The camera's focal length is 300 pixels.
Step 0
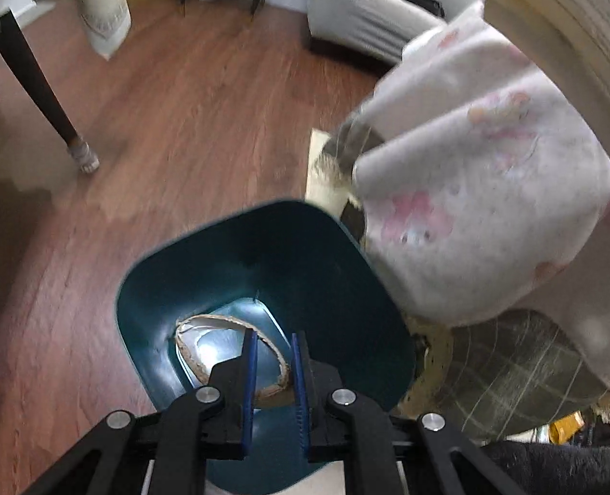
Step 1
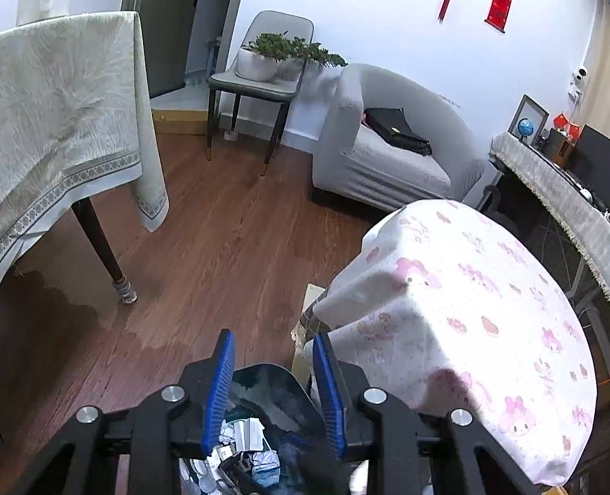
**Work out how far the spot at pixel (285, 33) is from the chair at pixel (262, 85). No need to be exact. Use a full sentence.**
The distance separating the spot at pixel (285, 33) and the chair at pixel (262, 85) is roughly 39 cm.

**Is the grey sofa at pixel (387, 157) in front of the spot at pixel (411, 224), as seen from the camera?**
No

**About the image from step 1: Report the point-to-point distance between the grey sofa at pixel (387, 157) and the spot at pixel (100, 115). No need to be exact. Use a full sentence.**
Going straight from the grey sofa at pixel (387, 157) to the spot at pixel (100, 115) covers 104 cm.

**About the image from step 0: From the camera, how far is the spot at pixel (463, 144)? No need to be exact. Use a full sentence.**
Measured from the camera, the spot at pixel (463, 144) is 18 cm away.

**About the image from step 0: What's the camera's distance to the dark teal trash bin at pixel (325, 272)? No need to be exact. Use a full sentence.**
The camera sees the dark teal trash bin at pixel (325, 272) at a depth of 35 cm.

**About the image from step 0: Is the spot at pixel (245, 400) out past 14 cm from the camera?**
No

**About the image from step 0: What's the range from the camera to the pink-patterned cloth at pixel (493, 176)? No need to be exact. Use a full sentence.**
From the lens, the pink-patterned cloth at pixel (493, 176) is about 17 cm away.

